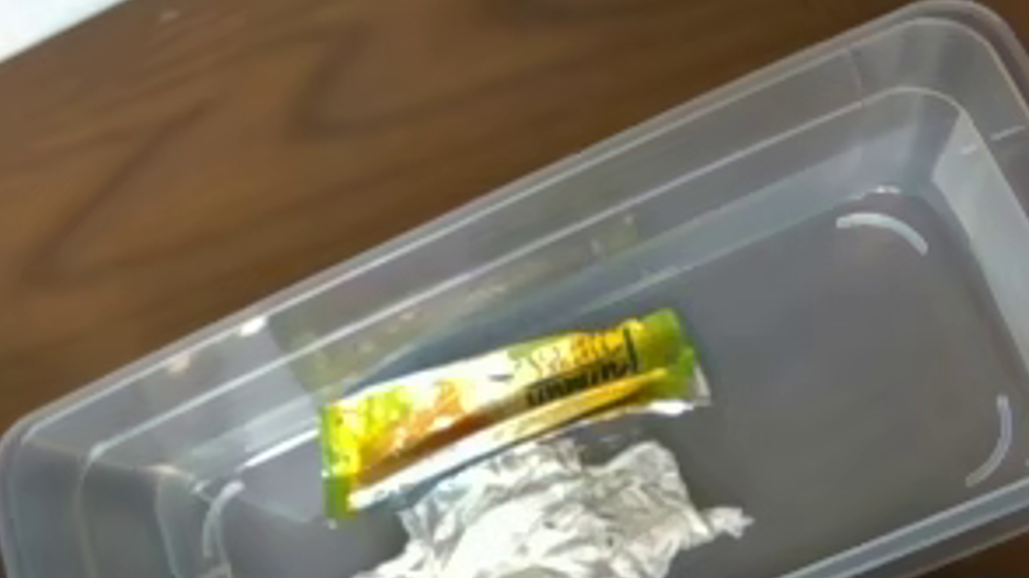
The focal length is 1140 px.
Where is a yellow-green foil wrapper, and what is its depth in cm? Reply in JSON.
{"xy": [435, 418], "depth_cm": 39.4}
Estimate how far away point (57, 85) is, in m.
0.502
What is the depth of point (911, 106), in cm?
34.2
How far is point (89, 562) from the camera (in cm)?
36.8
